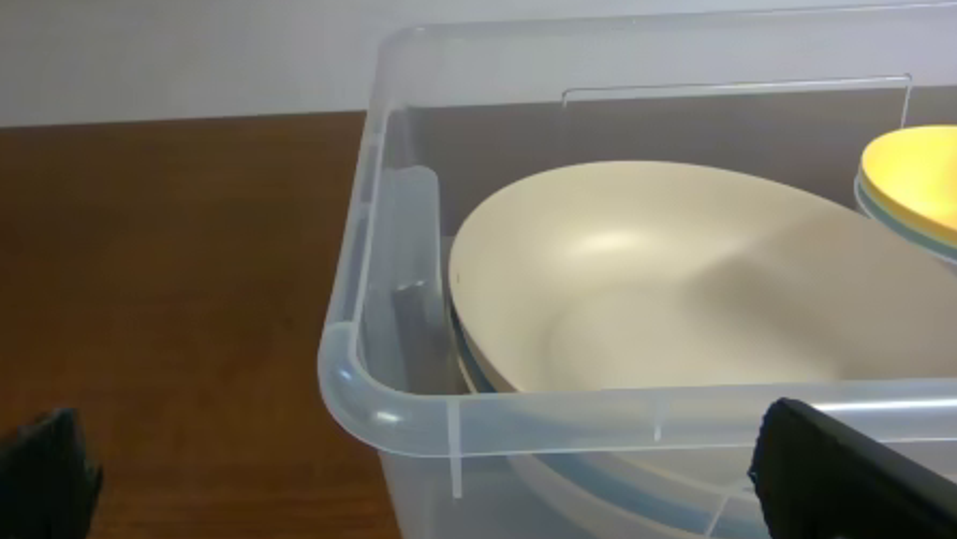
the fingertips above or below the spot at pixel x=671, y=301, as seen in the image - below
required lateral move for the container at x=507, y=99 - right
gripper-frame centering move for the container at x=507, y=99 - right by 4 cm; down by 5 cm
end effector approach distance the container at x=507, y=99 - 31 cm
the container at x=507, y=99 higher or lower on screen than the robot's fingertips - higher
